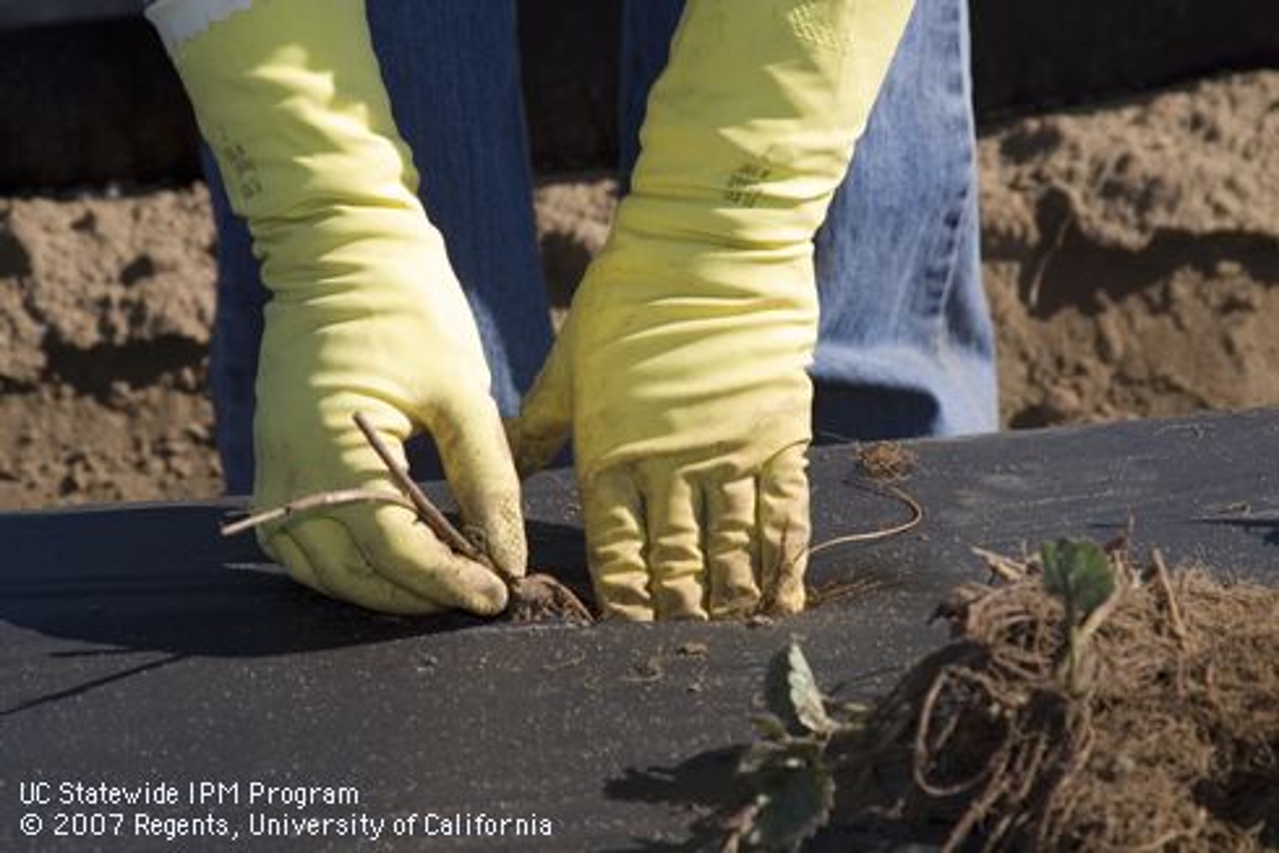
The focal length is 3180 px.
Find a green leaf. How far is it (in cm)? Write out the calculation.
Location: (794, 692)
Edge pixels: (779, 653), (813, 731)
Apparent size = sqrt((813 - 779)**2 + (731 - 653)**2) = 85 px
True size ~ 3.2 cm
Depth = focal length * true size / apparent size = 3180 * 3.2 / 85 = 119.7 cm
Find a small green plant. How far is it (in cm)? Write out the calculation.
Location: (1079, 601)
Edge pixels: (1076, 541), (1079, 692)
Apparent size = sqrt((1079 - 1076)**2 + (692 - 541)**2) = 151 px
True size ~ 5.5 cm
Depth = focal length * true size / apparent size = 3180 * 5.5 / 151 = 115.8 cm
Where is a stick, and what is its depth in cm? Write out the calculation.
Location: (314, 504)
Edge pixels: (223, 525), (405, 499)
Apparent size = sqrt((405 - 223)**2 + (525 - 499)**2) = 184 px
True size ~ 7.9 cm
Depth = focal length * true size / apparent size = 3180 * 7.9 / 184 = 136.5 cm
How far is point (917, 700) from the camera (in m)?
1.17
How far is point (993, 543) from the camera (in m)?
1.46
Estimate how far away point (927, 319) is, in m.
1.83
